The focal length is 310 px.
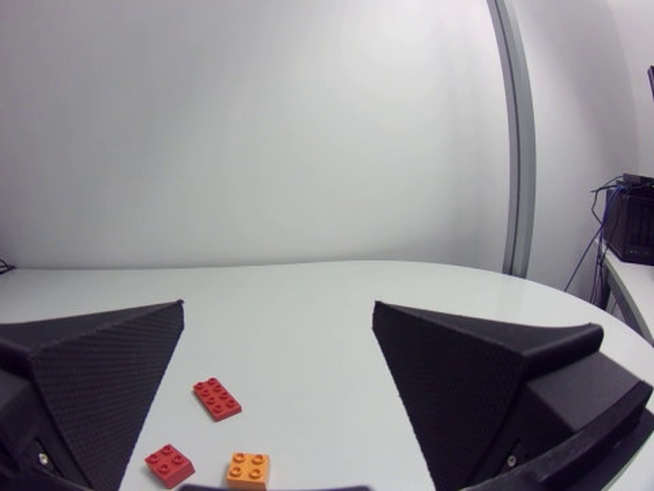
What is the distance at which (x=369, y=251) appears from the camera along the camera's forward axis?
0.844m

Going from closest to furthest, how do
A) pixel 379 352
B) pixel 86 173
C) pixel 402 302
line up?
pixel 379 352 → pixel 402 302 → pixel 86 173

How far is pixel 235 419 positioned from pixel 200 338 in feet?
0.606

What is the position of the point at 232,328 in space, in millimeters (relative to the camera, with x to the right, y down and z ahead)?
(-149, 134, 470)

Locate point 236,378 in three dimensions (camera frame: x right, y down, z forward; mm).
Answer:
(-107, 166, 349)

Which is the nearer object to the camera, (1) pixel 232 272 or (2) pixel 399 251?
(1) pixel 232 272

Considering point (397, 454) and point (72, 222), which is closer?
point (397, 454)

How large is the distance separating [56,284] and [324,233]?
75.6cm

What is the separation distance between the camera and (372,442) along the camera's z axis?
0.253m

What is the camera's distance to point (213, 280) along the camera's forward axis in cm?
68.1

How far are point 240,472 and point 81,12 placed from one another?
3.785 ft

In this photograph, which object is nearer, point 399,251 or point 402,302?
point 402,302

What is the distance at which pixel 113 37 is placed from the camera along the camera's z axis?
565 millimetres

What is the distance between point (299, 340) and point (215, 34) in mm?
740

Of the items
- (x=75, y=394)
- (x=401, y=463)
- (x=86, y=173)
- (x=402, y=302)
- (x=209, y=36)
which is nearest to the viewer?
(x=75, y=394)

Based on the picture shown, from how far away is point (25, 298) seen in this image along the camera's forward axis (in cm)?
48.5

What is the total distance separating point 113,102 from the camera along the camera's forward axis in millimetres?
624

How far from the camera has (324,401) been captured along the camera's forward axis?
31.4 centimetres

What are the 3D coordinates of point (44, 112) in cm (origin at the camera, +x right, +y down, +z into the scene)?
(-84.1, -40.1, 57.8)

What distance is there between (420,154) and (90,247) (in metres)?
0.983

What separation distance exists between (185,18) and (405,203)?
2.567ft

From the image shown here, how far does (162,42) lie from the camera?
603mm

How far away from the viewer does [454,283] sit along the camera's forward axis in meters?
0.628
